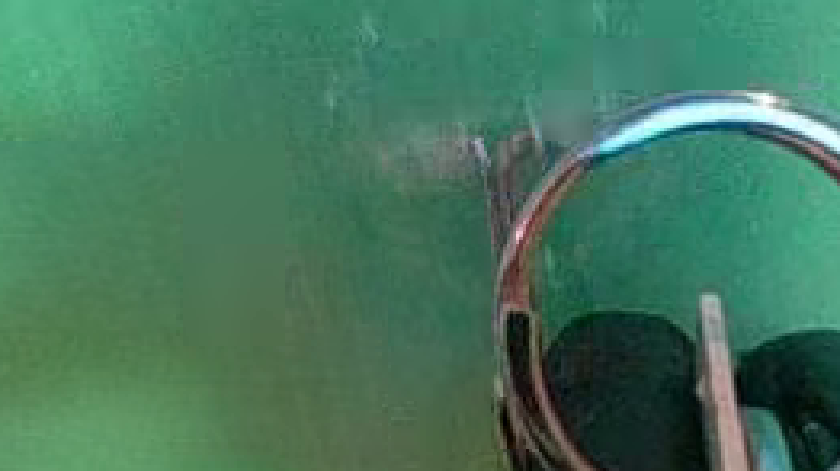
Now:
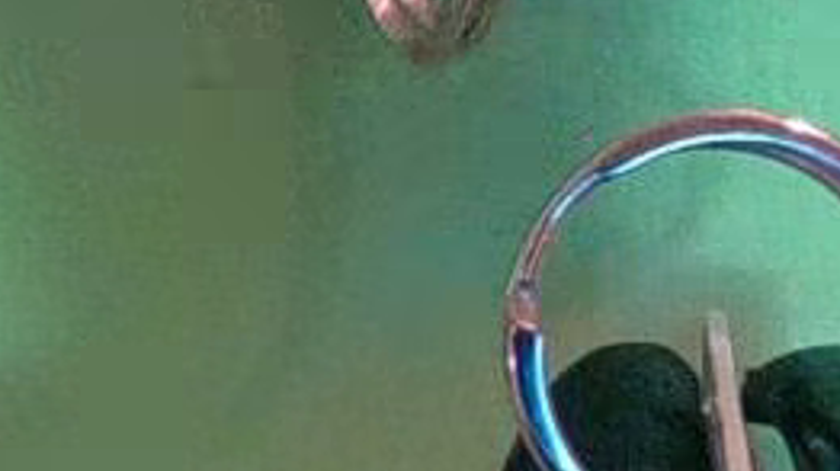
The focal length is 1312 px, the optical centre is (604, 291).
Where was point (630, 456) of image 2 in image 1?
on the gripper
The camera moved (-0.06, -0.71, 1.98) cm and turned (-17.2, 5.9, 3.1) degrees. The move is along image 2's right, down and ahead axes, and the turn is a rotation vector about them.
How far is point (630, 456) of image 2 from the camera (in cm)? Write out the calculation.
Same point in image 1: it moves with the camera, so can't triangulate
Estimated depth ≈ 8.1 cm
